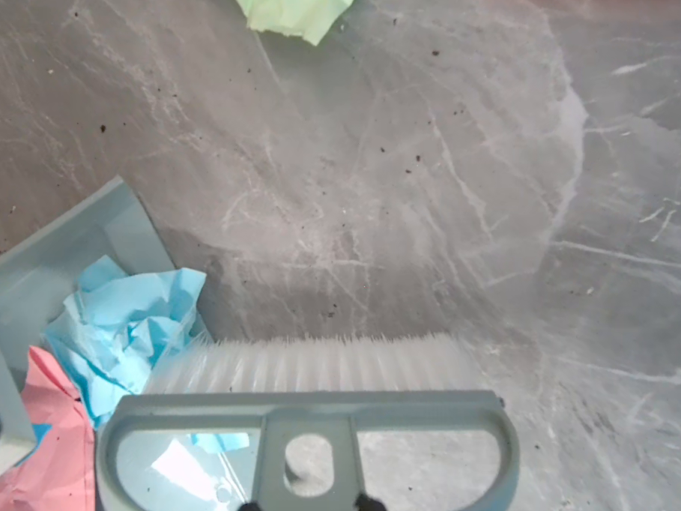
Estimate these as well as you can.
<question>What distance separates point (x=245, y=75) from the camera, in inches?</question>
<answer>roughly 7.4 inches</answer>
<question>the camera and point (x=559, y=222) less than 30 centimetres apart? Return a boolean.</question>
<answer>true</answer>
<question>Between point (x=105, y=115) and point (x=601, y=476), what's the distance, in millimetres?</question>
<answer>roughly 222 millimetres</answer>
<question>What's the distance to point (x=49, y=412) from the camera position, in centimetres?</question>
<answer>roughly 17.6 centimetres</answer>
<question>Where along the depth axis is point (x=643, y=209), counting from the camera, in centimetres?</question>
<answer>roughly 18.8 centimetres</answer>
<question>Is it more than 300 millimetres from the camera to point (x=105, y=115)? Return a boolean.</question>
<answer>false</answer>
